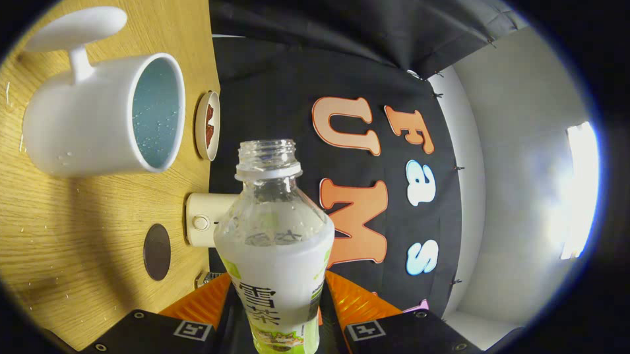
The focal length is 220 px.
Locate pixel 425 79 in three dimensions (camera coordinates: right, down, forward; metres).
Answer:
(0.924, -0.884, 1.399)

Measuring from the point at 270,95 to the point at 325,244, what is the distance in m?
0.842

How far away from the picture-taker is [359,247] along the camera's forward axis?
2.459ft

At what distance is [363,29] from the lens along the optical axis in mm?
866

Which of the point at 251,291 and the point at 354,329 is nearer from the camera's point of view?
the point at 354,329

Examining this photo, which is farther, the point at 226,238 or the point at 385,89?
the point at 385,89

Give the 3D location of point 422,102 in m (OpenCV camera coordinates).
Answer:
(0.741, -0.565, 1.245)

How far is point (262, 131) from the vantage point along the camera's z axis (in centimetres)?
75.0

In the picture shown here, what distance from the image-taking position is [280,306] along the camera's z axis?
3.60 inches

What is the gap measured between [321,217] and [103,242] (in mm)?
186

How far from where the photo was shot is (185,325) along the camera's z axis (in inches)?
2.18

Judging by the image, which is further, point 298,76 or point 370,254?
point 298,76

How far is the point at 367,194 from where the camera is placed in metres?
0.813

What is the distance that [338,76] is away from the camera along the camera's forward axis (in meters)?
0.969

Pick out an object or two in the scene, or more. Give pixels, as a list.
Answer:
- small round dish [208, 125]
- white cup [98, 117]
- dark round coaster [157, 252]
- wooden table [72, 233]
- clear bottle [276, 233]

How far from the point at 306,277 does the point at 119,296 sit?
191 millimetres

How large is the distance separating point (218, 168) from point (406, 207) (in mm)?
784

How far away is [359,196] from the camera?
798mm
